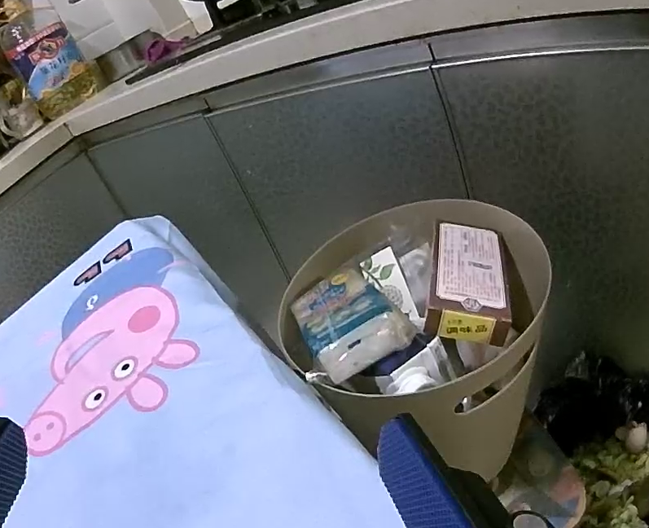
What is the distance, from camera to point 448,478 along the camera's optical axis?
90 millimetres

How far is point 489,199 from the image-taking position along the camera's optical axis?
59.6cm

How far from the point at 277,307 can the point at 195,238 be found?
0.212 m

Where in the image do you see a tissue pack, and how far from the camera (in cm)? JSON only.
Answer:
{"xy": [348, 322], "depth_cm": 33.4}

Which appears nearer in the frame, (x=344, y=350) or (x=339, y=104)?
(x=344, y=350)

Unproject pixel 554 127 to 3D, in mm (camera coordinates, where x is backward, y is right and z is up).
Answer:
(-496, 259, 147)

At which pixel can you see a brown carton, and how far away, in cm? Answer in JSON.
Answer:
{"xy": [470, 282], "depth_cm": 34.5}

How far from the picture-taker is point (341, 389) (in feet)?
1.090

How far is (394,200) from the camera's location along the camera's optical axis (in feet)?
2.209

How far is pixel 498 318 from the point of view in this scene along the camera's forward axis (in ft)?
1.040

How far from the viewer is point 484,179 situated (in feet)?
1.910

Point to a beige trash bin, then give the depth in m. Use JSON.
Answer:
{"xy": [515, 380], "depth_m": 0.325}

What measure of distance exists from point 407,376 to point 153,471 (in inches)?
6.77

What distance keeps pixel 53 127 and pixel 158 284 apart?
29.61 inches

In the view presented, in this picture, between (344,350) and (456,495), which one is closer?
(456,495)

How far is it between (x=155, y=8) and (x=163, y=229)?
3.058ft

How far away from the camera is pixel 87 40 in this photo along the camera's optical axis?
3.902ft

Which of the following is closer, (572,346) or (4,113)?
(572,346)

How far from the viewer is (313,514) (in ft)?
0.721

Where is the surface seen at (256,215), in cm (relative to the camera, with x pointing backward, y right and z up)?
(-84.5, -11.3, 8.2)
